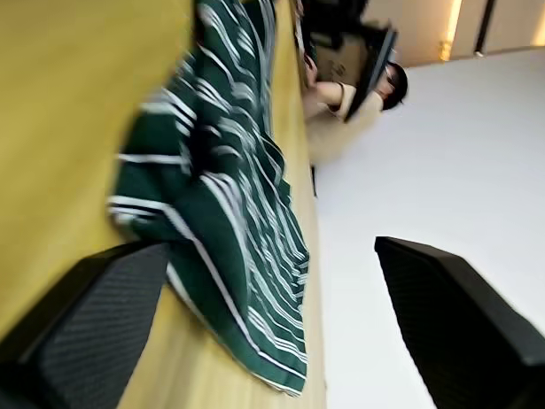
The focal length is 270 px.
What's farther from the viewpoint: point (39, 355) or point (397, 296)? Point (397, 296)
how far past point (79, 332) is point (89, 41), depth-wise 1.8 in
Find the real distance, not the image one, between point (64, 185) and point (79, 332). 2.0 in
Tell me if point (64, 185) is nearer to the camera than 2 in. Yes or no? No
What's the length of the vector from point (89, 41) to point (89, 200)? 2.4 in
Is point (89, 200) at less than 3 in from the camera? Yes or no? No
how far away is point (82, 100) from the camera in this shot 3.8 in
